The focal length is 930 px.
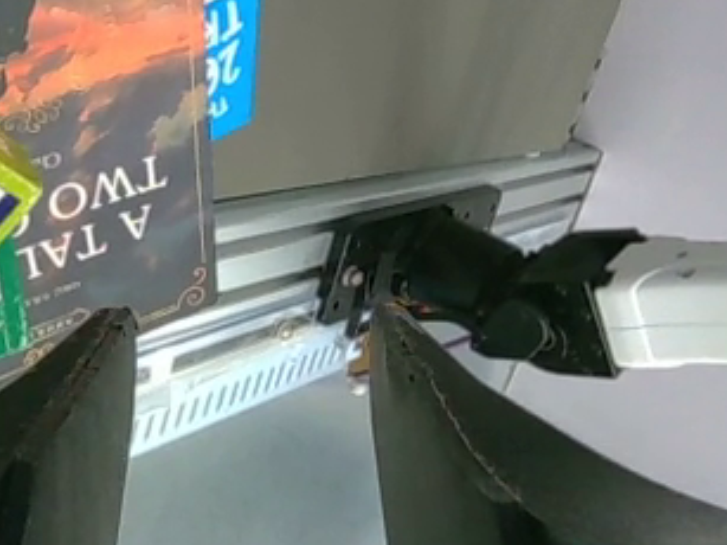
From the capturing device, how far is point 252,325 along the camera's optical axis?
51.0cm

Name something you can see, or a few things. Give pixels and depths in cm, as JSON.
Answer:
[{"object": "dark cover", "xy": [79, 41], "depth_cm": 25.8}]

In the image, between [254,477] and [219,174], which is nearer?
[219,174]

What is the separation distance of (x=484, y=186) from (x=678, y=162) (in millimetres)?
245

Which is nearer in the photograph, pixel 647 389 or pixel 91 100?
pixel 91 100

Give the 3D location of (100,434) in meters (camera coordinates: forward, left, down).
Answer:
(0.118, 0.034, 0.021)

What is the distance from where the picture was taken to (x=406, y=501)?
0.12m

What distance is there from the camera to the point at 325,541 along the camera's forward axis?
759mm

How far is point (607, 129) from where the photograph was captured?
2.835ft

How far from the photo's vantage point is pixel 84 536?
0.355 feet

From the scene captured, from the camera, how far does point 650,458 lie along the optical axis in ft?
2.96

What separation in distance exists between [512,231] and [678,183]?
169 millimetres

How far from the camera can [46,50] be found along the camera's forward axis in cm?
25.3

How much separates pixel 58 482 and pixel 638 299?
0.44 m

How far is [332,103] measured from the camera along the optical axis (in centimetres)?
47.3

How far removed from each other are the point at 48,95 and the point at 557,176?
60.1 centimetres

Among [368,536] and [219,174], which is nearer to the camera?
[219,174]

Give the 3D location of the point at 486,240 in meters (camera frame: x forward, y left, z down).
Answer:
(0.590, -0.075, -0.021)
